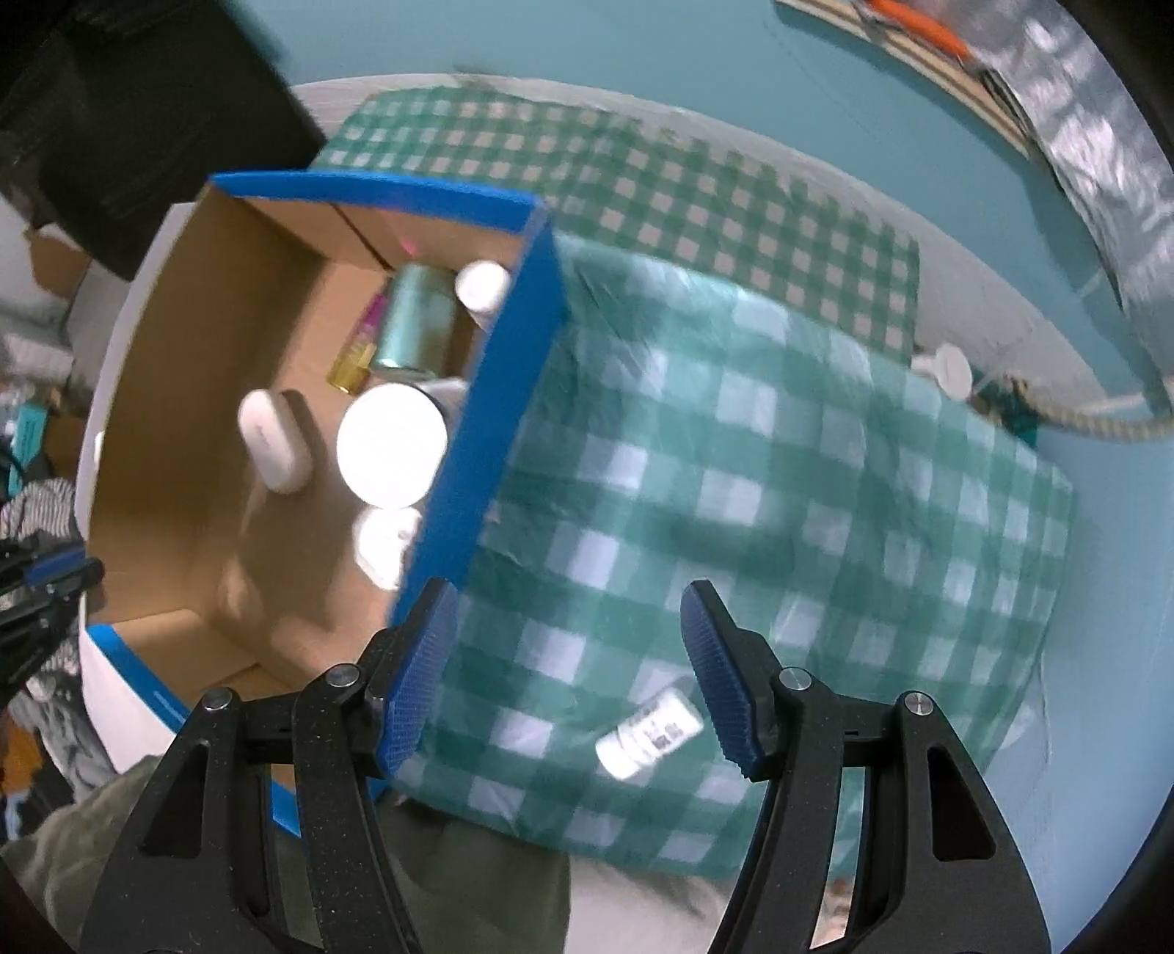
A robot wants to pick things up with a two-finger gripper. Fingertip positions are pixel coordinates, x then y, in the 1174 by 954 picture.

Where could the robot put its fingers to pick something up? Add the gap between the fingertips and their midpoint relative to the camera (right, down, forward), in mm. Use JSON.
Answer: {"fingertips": [[621, 689], [682, 746]], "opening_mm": 56, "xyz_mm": [49, 141, 230]}

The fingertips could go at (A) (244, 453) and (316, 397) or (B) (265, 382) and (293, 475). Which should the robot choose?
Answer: A

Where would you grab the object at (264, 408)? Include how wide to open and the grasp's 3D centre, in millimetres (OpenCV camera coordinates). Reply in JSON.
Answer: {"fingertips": [[255, 476], [321, 414]], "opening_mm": 69, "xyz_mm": [-184, -19, 254]}

